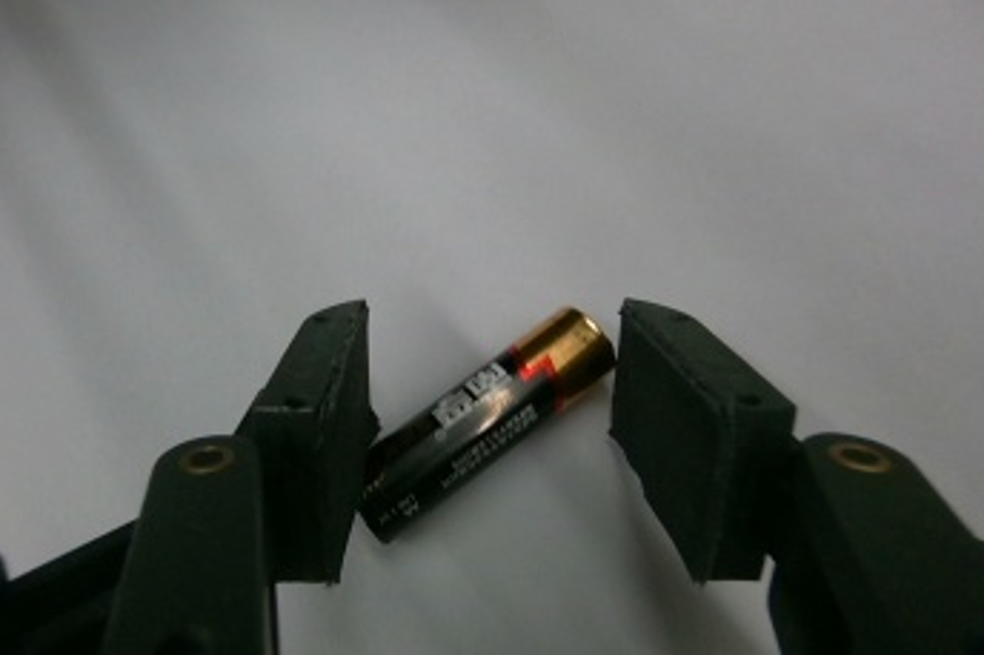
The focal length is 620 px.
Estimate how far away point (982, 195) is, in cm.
12.4
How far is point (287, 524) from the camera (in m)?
0.068
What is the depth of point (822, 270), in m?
0.120
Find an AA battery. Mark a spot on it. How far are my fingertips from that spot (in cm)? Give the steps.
Where the fingertips would meet: pixel (491, 347), depth ≈ 11.2 cm
AA battery: pixel (490, 421), depth ≈ 10.1 cm
Forward = object depth − fingertip depth = 10.1 − 11.2 = -1.1 cm
Right of the fingertips ≈ -0.1 cm
Down from the fingertips ≈ 1.1 cm
Total distance = √(forward² + right² + down²) = √((-1.1)² + (-0.1)² + 1.1²) = 1.6 cm
